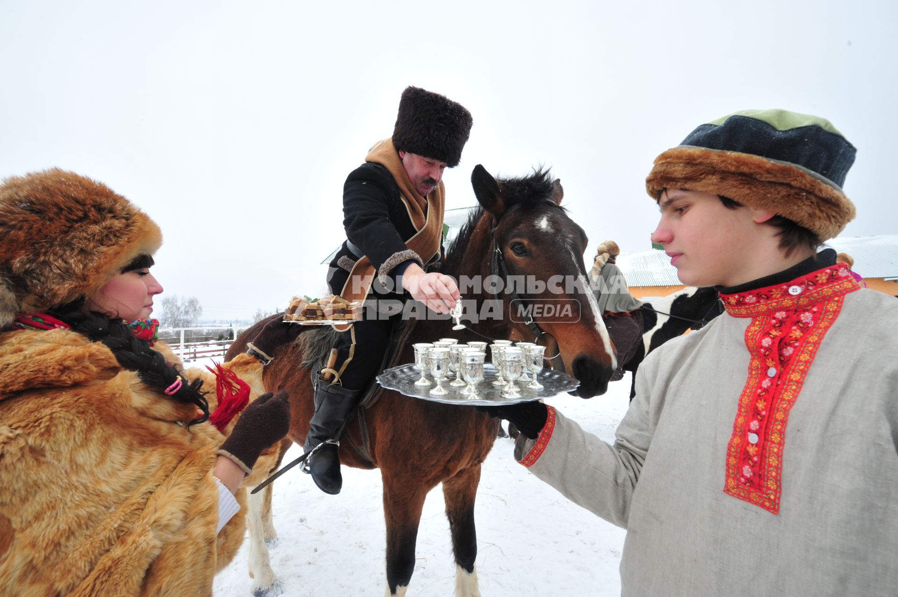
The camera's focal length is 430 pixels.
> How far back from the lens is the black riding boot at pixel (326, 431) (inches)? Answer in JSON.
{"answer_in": 52}
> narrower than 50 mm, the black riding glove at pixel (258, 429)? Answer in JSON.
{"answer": false}
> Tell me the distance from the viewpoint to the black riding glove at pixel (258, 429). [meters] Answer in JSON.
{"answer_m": 0.87}
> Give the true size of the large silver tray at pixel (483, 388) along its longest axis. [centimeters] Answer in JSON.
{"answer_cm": 47}
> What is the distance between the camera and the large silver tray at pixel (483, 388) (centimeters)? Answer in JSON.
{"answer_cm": 102}
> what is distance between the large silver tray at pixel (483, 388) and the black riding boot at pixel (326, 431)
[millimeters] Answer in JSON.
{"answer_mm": 580}
